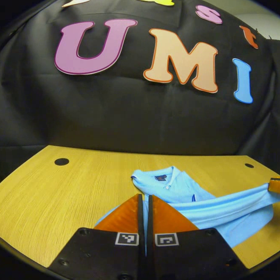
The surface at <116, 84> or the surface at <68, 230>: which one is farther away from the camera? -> The surface at <116, 84>, I'd say.
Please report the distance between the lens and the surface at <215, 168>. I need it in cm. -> I'd say 45.8 cm.
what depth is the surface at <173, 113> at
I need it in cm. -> About 50.1 cm from the camera.
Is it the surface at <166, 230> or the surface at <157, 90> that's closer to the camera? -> the surface at <166, 230>
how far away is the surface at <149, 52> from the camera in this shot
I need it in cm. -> 41.2 cm from the camera.
